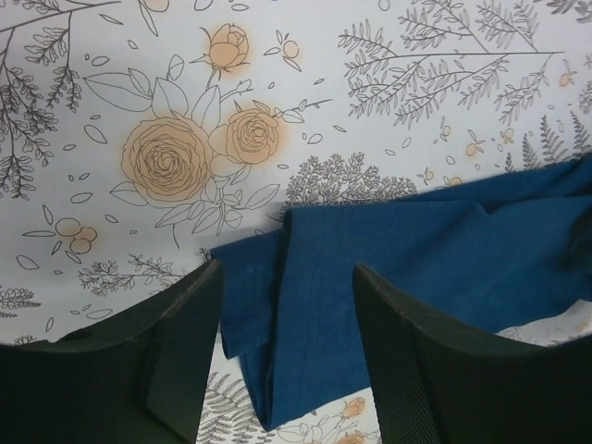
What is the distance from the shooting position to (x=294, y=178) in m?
0.19

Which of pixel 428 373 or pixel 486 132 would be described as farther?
pixel 486 132

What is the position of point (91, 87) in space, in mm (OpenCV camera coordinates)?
(-79, -55, 143)

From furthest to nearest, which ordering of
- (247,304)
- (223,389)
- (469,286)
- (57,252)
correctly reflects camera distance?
(469,286) > (223,389) > (247,304) > (57,252)

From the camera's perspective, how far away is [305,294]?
0.20 meters

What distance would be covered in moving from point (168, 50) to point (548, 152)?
265mm

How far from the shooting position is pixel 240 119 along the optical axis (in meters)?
0.17

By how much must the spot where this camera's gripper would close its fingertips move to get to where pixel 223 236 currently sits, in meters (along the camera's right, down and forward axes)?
(-0.032, -0.012, 0.035)

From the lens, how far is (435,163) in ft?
0.73

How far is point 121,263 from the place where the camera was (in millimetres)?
169

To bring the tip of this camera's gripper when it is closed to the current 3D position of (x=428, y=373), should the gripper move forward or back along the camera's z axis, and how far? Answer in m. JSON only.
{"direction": "back", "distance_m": 0.083}

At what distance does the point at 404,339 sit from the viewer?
0.08 m

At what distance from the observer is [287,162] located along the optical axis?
0.18 meters

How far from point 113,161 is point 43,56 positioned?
44 mm

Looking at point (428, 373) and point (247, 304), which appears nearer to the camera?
point (428, 373)

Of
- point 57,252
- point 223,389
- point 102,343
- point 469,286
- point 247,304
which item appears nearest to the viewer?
point 102,343

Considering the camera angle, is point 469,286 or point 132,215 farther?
point 469,286

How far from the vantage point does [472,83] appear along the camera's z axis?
216 millimetres

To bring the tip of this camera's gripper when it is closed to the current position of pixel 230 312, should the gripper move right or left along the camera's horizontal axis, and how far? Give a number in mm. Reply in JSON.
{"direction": "left", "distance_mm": 29}

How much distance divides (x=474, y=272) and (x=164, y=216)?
0.19 meters

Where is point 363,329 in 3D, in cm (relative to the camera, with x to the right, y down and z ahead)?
(2.6, 3.6, 12.4)

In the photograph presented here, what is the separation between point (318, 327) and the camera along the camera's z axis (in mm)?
213

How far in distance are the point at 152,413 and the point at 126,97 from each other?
124 mm

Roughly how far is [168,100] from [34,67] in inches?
1.91

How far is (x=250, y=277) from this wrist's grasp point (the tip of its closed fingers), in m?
0.04

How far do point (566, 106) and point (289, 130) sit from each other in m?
0.21

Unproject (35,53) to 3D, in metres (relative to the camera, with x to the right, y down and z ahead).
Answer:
(-0.094, -0.064, 0.133)
